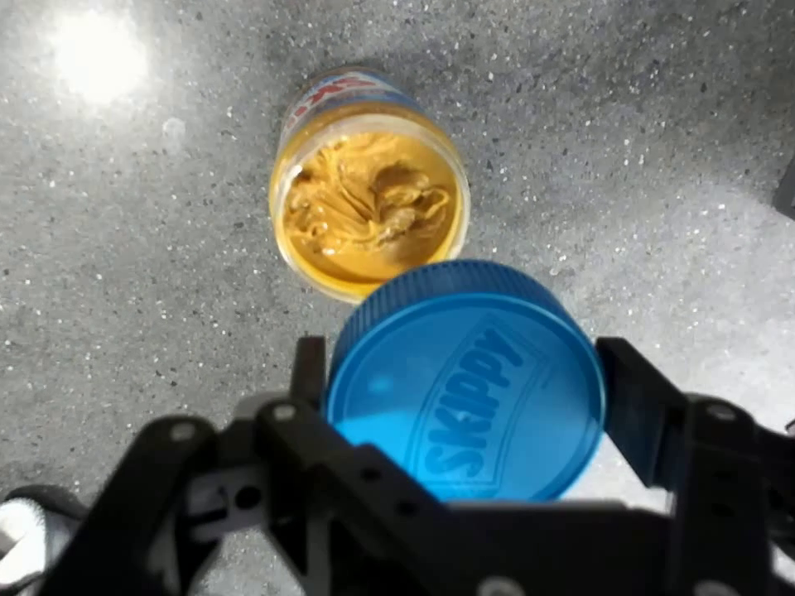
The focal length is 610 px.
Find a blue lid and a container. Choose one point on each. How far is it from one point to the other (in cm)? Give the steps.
Blue lid: at (467, 386), depth: about 14.7 cm
Container: at (368, 179), depth: about 19.2 cm
Offset in the image plane: about 6.3 cm
Depth offset = 19.2 - 14.7 = 4.5 cm
Distance = sqrt(offset in the image plane^2 + depth offset^2) = sqrt(6.3^2 + 4.5^2) = 7.7 cm
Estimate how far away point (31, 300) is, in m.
0.346
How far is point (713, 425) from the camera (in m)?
0.115
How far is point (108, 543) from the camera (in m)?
0.085
